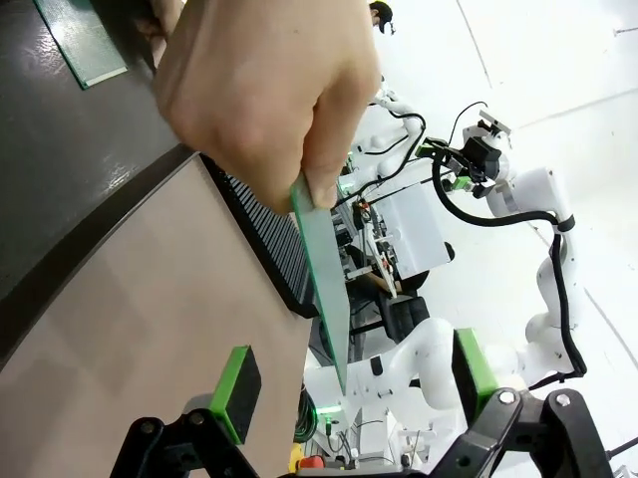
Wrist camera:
Range to the point at (x=138, y=410) (m)? Digits only.

0.26

The point at (x=466, y=14) vs the point at (x=565, y=194): how much deeper into the scene is the first (m)? Digits only.

2.50

I'd like the distance from the camera to the point at (x=390, y=220). I need it in m. Digits only.

2.61

how far is it the point at (x=565, y=194) to the point at (x=390, y=220)
I need it in m. Digits only.

1.98

Give me the range from the camera to the point at (x=597, y=235). I need it in m. Digits only.

3.22

What's the distance to the point at (x=182, y=358) from the camera position (m)? Digits only.

0.35

What is the distance between the camera and the point at (x=425, y=72) (m)? Digits only.

3.56

